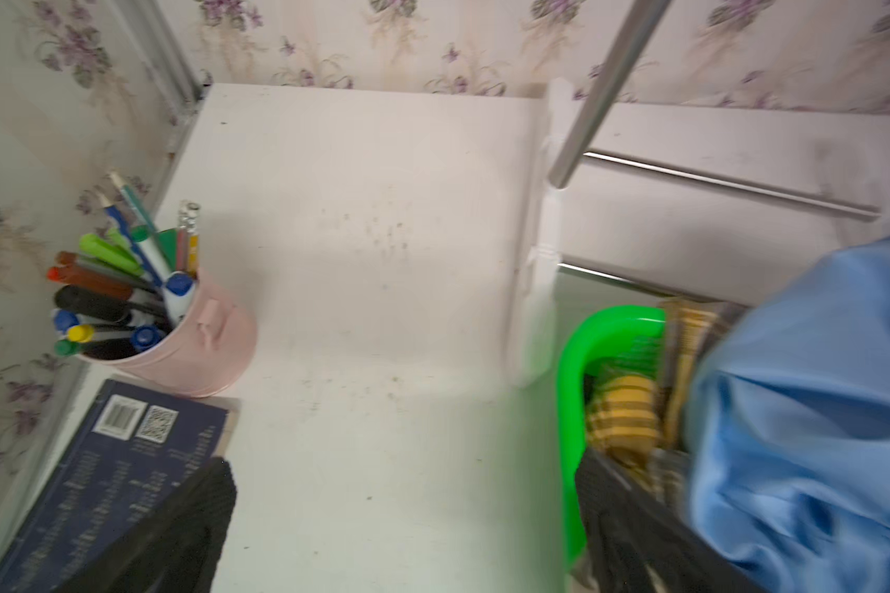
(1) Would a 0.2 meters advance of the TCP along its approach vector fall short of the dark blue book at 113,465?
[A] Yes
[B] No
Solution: B
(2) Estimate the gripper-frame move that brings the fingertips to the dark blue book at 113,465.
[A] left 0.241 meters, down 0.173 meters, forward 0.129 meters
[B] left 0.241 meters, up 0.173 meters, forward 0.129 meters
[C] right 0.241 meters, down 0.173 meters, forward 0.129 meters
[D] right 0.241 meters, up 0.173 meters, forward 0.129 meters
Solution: A
